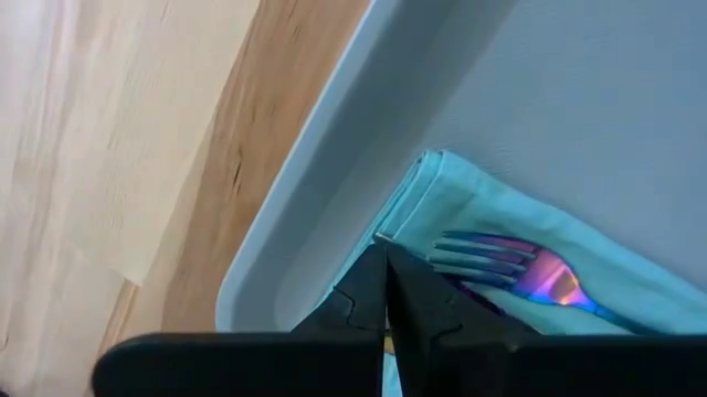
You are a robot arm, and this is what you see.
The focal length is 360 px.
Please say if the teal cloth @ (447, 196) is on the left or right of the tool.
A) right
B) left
A)
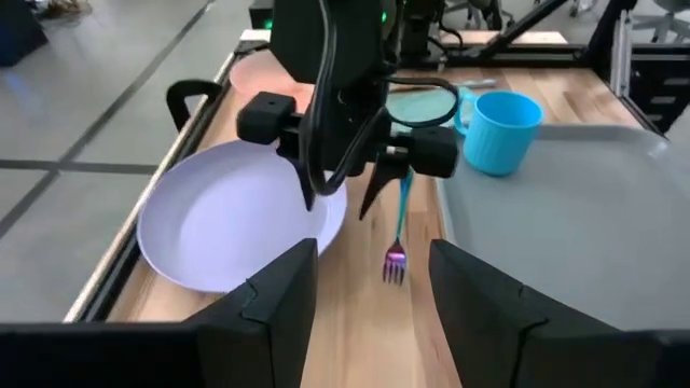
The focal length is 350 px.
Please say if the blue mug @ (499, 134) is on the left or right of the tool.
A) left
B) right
B)
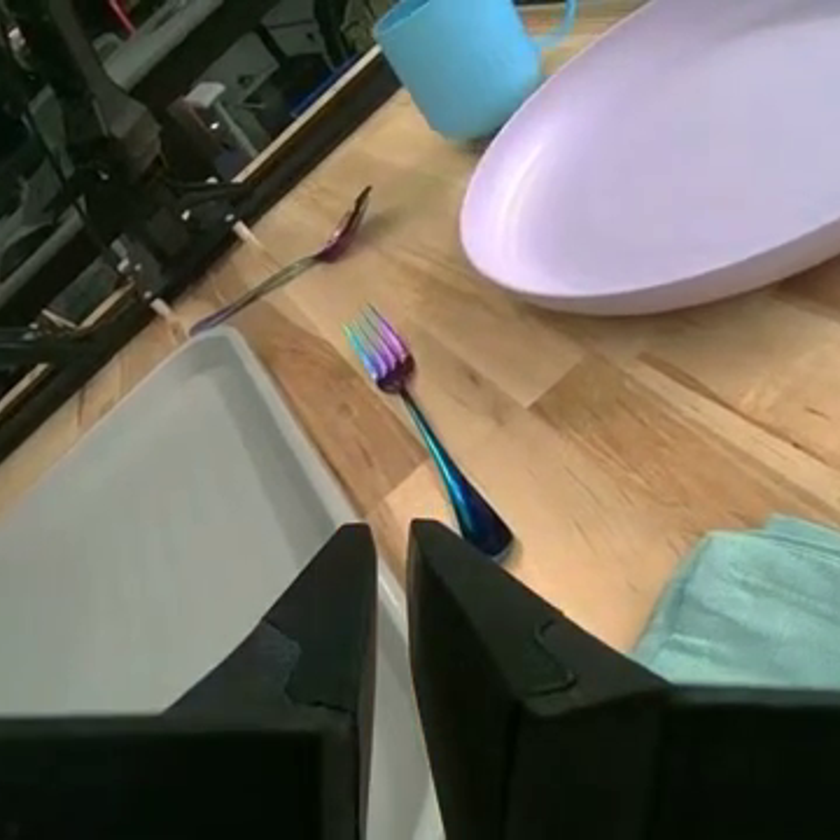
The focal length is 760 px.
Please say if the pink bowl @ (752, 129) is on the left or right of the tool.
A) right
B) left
A)
